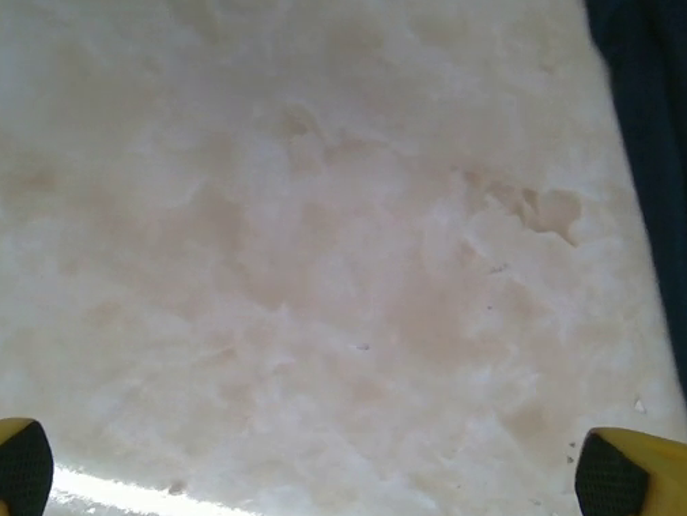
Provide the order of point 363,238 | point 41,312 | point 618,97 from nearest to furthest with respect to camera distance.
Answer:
point 41,312 < point 363,238 < point 618,97

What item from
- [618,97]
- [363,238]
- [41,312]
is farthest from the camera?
[618,97]

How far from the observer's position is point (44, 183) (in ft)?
0.695

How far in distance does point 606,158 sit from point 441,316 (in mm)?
133

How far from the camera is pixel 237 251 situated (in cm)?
24.0

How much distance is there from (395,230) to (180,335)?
0.371ft

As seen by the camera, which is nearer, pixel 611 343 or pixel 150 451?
pixel 150 451

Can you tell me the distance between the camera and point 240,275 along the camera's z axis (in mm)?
240

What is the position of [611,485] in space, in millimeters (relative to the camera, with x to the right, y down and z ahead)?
(43, 36, 88)

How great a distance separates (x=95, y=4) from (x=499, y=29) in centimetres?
19.7

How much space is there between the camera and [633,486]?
83 mm

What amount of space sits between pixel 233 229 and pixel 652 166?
0.241 metres

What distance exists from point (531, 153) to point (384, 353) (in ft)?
0.434

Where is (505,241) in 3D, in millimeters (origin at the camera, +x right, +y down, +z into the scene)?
(85, -9, 287)

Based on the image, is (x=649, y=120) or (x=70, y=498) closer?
(x=70, y=498)

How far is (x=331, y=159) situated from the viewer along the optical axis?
0.831ft

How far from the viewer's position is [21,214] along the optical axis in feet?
0.686

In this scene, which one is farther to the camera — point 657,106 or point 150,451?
point 657,106

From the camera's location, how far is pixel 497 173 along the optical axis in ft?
0.931

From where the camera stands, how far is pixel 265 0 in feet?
0.790

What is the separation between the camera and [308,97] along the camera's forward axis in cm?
24.9

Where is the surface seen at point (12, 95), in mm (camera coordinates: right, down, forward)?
(-134, -66, 207)

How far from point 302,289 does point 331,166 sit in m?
0.059
